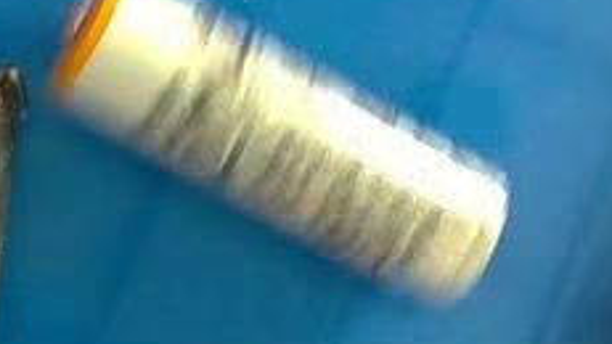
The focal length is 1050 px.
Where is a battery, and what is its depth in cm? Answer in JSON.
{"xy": [287, 130], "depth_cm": 10.5}
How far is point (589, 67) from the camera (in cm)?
12.8
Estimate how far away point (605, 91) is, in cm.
12.8
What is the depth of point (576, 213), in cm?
12.6
